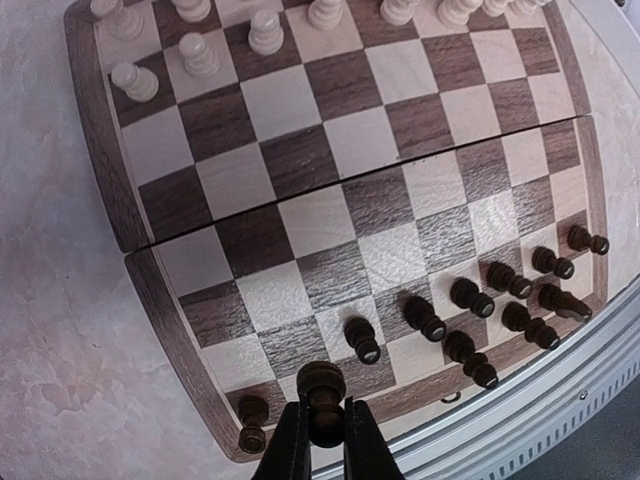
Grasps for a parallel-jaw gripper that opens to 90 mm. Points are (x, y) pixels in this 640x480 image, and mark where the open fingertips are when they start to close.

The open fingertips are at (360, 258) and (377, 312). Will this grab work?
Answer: No

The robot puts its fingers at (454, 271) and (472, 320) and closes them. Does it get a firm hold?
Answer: Yes

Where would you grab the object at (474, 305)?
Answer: [[445, 301], [485, 287]]

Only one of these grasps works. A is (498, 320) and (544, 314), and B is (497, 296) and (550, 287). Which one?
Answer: A

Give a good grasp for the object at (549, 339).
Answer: [[489, 325], [550, 317]]

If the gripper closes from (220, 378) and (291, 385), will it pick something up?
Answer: No

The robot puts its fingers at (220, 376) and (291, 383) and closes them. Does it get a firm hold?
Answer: No

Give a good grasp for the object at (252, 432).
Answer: [[219, 410], [286, 417]]

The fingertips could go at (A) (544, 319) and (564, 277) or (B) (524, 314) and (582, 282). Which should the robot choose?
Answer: A

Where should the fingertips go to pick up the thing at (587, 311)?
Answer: [[537, 307], [572, 288]]

